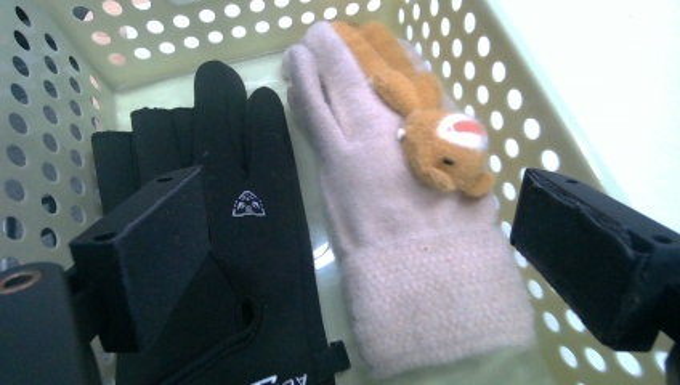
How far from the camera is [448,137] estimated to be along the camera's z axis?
14.8 centimetres

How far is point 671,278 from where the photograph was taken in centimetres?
6.1

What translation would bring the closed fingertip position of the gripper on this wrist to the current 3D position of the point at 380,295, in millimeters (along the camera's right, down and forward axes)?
(7, 37, 33)

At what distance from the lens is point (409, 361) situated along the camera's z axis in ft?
0.445

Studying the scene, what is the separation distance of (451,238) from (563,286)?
0.239ft

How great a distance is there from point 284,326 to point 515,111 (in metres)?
0.134

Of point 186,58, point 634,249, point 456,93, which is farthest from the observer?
point 186,58

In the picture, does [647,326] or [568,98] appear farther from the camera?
[568,98]

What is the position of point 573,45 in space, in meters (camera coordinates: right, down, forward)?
(0.170, -0.106, 0.249)

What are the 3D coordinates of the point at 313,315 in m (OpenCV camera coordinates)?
(-0.011, 0.056, 0.157)

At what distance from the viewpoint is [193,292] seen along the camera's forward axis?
0.455ft

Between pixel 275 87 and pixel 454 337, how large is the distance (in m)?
0.173

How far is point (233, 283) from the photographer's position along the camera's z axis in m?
0.144

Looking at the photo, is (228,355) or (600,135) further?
(600,135)

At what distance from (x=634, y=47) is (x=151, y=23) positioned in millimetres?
325

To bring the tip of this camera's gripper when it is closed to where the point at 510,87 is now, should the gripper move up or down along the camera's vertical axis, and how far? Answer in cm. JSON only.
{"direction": "up", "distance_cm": 5.1}

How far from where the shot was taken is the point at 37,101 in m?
0.149

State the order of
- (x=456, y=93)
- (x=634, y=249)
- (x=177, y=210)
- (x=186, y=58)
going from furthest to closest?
(x=186, y=58) > (x=456, y=93) > (x=177, y=210) > (x=634, y=249)

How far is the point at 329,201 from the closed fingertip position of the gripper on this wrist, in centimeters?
6.0

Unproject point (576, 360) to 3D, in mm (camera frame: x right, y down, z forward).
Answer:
(101, 71, 146)

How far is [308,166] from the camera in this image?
19.9 centimetres

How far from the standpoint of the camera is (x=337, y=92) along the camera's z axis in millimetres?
181

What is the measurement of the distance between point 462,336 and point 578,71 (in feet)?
0.696

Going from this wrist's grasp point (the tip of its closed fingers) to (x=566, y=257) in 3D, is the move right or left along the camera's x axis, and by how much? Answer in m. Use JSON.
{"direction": "right", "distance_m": 0.040}

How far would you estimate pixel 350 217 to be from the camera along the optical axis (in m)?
0.161

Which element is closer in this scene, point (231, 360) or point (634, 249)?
point (634, 249)

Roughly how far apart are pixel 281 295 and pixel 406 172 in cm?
7.7
